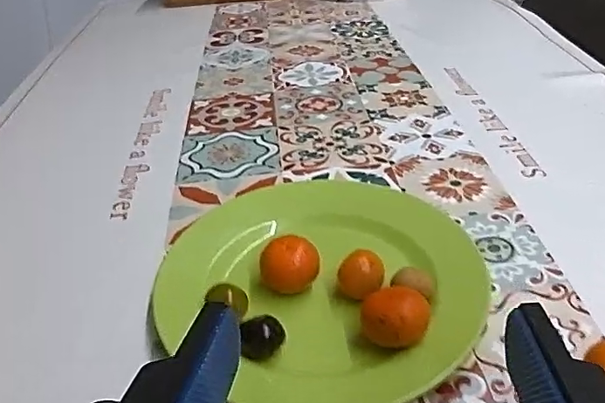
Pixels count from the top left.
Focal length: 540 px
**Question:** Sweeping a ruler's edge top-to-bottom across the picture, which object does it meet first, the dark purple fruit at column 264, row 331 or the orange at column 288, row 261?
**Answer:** the orange

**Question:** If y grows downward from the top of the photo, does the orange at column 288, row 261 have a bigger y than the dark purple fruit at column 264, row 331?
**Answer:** no

